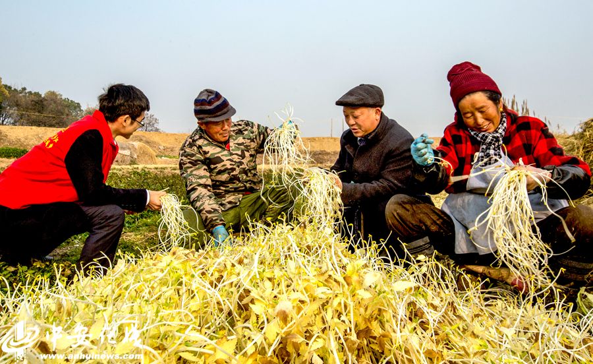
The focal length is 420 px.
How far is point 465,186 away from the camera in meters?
2.91

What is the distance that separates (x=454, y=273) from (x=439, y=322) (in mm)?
1389

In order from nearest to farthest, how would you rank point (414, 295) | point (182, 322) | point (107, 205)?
point (182, 322), point (414, 295), point (107, 205)

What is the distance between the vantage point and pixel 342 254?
5.68 ft

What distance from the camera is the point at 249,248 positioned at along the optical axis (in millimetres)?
1813

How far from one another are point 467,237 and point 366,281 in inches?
68.7

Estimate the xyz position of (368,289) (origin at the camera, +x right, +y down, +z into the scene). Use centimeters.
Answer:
(24, 35, 139)

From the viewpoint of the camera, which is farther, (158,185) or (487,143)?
(158,185)

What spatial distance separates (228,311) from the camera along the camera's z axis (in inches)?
55.9

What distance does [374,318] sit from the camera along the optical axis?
4.48ft

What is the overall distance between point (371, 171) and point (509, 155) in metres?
1.01

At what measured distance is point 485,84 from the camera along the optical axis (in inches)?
104

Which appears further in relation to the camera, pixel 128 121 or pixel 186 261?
pixel 128 121

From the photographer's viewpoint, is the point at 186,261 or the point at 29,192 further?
the point at 29,192

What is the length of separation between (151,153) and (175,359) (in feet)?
50.6

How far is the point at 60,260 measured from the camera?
380 centimetres

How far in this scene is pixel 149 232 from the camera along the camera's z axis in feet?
16.9

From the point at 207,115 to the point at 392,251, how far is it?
1.81 m

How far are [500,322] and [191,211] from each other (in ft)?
7.95

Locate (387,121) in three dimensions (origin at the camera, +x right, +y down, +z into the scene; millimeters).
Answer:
(721, -480, 3355)

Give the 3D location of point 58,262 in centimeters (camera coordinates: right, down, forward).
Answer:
(-208, 70, 369)

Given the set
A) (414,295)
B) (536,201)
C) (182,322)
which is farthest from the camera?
(536,201)

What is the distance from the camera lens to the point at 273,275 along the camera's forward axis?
4.82ft
